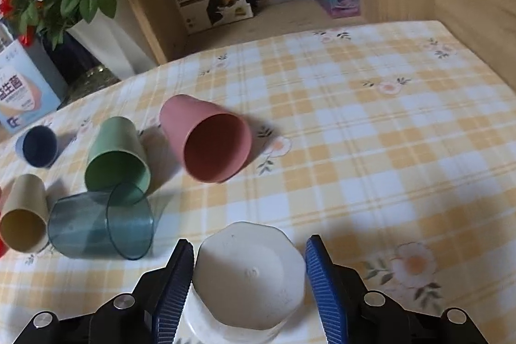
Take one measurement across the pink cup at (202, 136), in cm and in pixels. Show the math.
Actual size ~ 6.9 cm
Opposite edges: (186, 170), (218, 105)
Apparent size = sqrt((218 - 186)**2 + (170 - 105)**2) = 72 px
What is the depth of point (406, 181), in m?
0.23
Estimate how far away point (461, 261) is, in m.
0.17
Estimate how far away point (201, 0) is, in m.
0.58
